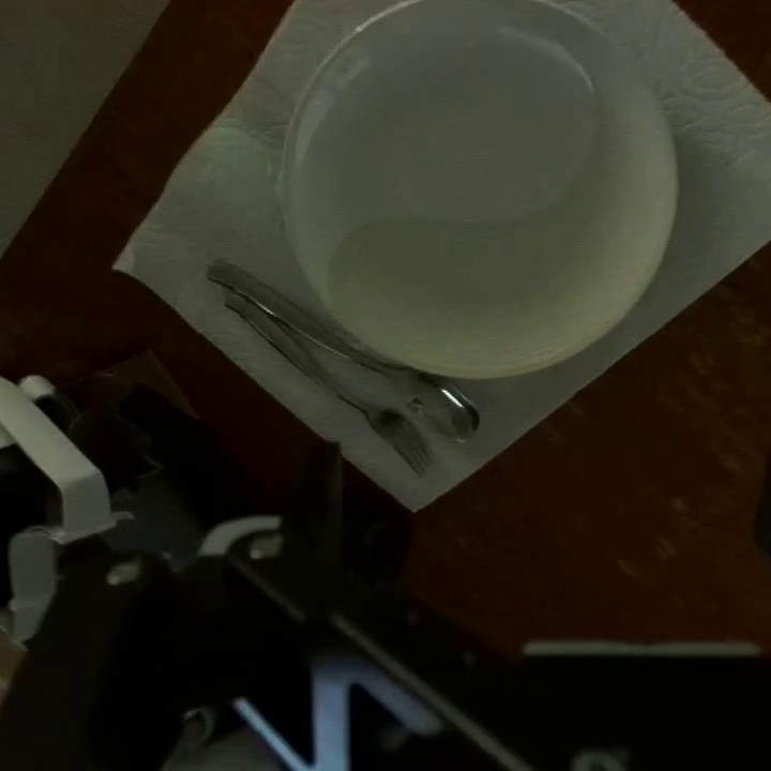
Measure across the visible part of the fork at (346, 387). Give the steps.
True size ≈ 17.5 cm
Edge pixels: (240, 294), (431, 462)
Size in the image = √((431 - 240)² + (462 - 294)²) = 254 px
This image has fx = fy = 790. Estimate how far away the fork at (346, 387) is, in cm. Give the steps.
Depth = focal length · true size / size in the image = 790 · 17.5 / 254 = 54.4 cm
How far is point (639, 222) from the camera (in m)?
0.433
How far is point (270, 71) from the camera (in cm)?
44.7
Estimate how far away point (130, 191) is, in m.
0.503
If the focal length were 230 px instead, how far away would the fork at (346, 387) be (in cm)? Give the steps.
Depth = focal length · true size / size in the image = 230 · 17.5 / 254 = 15.8 cm
